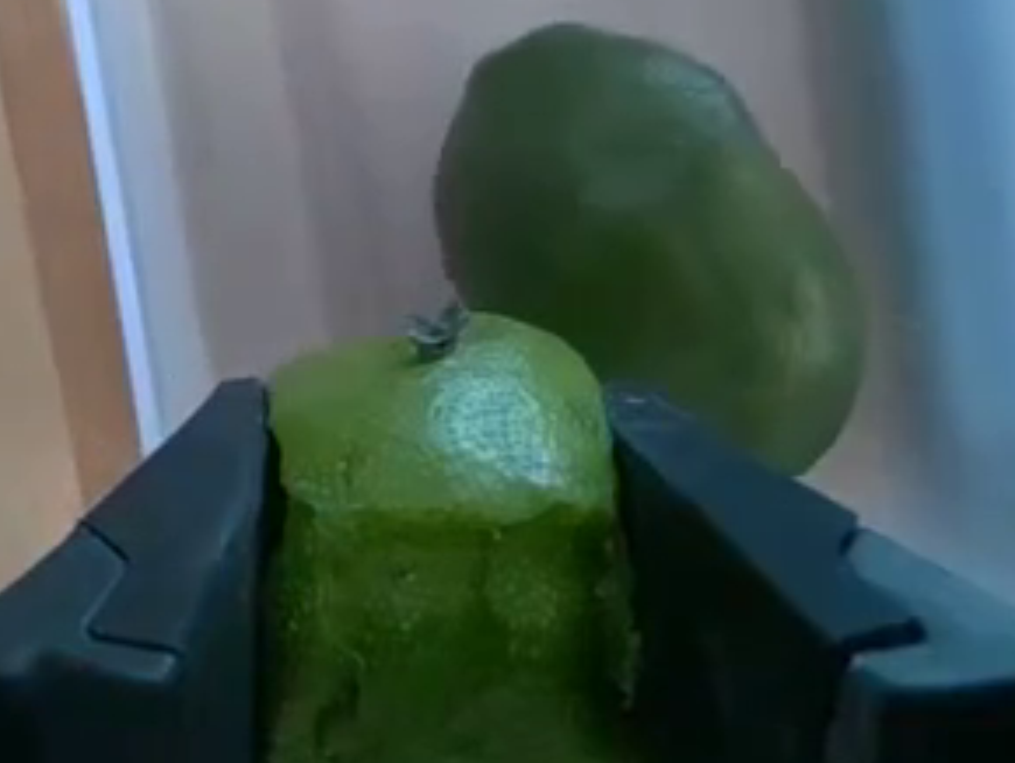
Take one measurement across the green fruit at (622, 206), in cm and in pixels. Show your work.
Physical size ~ 6.2 cm
Opposite edges: (456, 121), (861, 328)
Apparent size = sqrt((861 - 456)**2 + (328 - 121)**2) = 455 px
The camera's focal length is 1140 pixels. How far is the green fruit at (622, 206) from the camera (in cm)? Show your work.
Distance = focal length * physical size / apparent size = 1140 * 6.2 / 455 = 15.5 cm
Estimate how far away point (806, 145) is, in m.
0.191
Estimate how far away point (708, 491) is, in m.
0.081
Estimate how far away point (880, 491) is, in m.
0.194
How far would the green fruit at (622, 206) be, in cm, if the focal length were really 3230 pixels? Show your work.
Distance = focal length * physical size / apparent size = 3230 * 6.2 / 455 = 44.0 cm
